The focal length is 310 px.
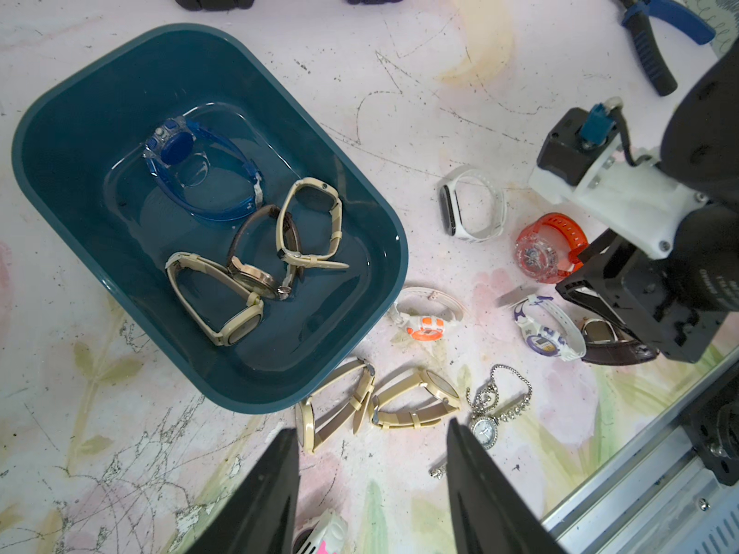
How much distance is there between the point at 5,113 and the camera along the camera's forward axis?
250mm

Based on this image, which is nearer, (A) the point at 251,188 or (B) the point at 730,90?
(B) the point at 730,90

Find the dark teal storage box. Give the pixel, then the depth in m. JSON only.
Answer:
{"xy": [81, 120], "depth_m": 0.218}

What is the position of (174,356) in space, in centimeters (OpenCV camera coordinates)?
(-11.4, 4.4, 18.5)

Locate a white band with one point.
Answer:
(469, 203)

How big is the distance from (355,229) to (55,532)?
0.291 m

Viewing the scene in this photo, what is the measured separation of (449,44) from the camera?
1.087 ft

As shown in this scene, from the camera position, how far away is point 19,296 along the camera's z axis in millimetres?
234

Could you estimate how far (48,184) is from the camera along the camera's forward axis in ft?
0.672

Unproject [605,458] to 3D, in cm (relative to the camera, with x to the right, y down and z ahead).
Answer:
(22.1, 15.9, 29.0)

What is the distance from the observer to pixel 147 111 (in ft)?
0.809

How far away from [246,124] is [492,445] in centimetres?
34.1

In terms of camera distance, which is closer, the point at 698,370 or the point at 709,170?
the point at 709,170

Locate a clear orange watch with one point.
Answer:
(548,250)

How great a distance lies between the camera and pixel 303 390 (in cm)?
19.4

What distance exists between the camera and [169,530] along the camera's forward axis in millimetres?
228

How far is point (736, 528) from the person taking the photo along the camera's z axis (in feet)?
0.967

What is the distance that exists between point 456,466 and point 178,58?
0.297 m

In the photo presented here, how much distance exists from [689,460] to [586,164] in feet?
1.053

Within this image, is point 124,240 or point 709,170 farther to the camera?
point 124,240
